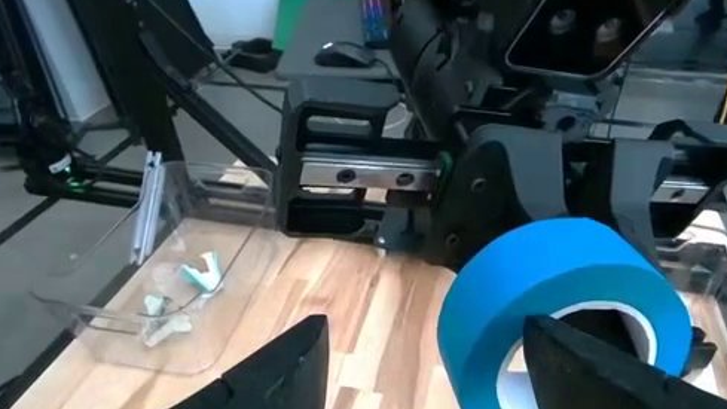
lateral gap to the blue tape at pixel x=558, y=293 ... Right by 2.7 cm.
